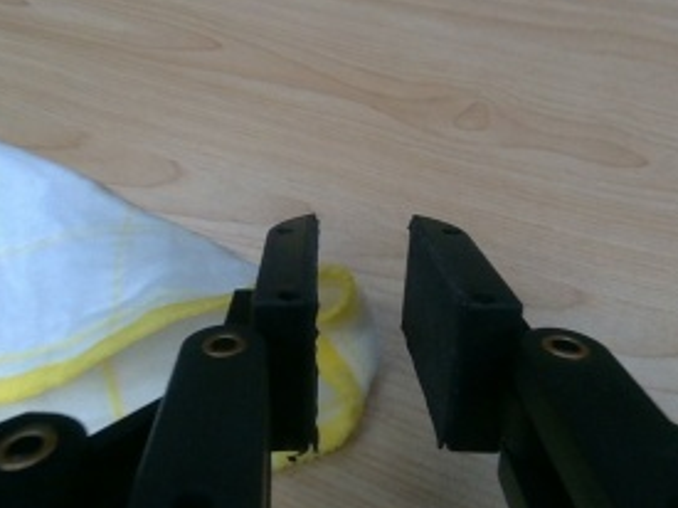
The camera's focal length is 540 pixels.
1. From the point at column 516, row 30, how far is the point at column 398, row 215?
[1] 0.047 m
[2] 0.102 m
2
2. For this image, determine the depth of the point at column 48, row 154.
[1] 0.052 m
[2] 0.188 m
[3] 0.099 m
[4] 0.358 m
2
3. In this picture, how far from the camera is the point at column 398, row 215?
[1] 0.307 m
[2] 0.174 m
2
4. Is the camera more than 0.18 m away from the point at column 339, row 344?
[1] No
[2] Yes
1
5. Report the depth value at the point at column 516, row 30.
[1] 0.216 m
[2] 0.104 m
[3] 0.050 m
1
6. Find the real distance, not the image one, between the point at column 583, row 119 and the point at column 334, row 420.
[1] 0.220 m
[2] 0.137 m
2
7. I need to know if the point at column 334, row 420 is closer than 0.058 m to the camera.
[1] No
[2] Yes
1
